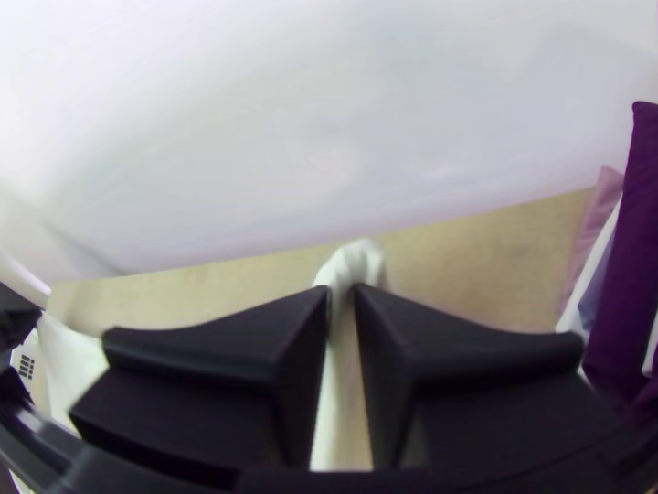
What depth would a depth sensor at the camera report for the point at (320, 305)? (Unit: millimetres) Tell me briefly.
I'd estimate 84 mm.

What depth would a depth sensor at the camera report for the point at (297, 82)? (Unit: millimetres) Tell me briefly.
I'd estimate 226 mm.

What depth would a depth sensor at the camera report for the point at (376, 188)? (Unit: millimetres) Tell me briefly.
I'd estimate 323 mm.

What depth would a depth sensor at the camera report for the point at (472, 217)? (Unit: millimetres) Tell me briefly.
I'd estimate 220 mm.

What depth would a depth sensor at the camera report for the point at (510, 264)? (Unit: millimetres) Tell me briefly.
I'd estimate 190 mm.

